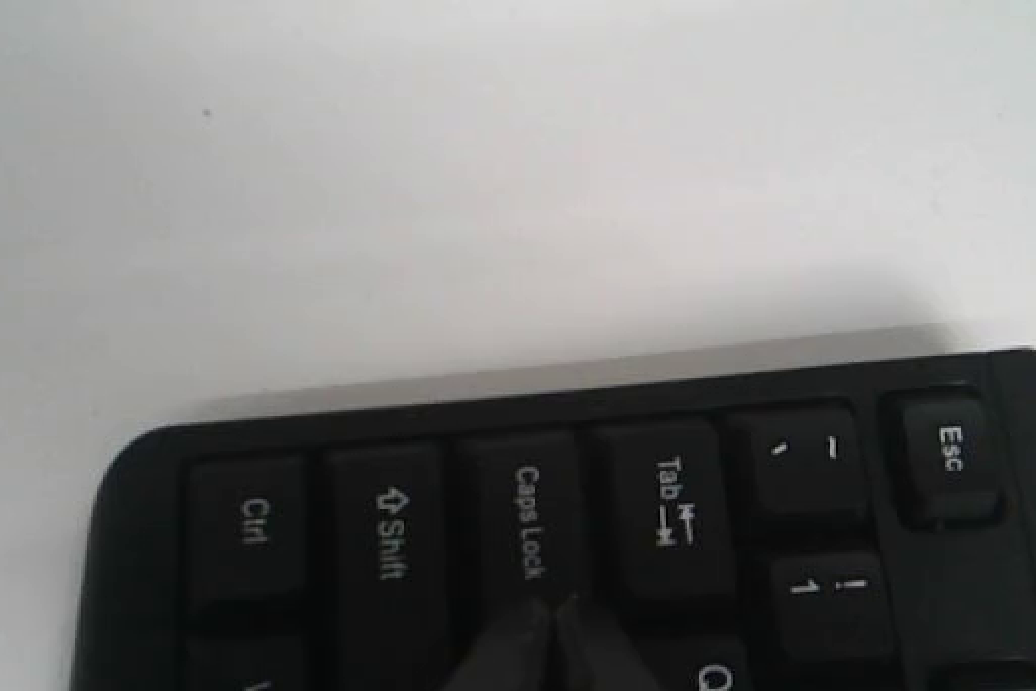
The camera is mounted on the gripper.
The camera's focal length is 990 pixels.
Operator: If the goal is to get the keyboard located at 849,560 nearer the photo's vertical midline, should I tap its right or left side?
Robot: Right.
Operator: Would someone who claims the keyboard located at 849,560 lies right of the image centre be mistaken?
Robot: No.
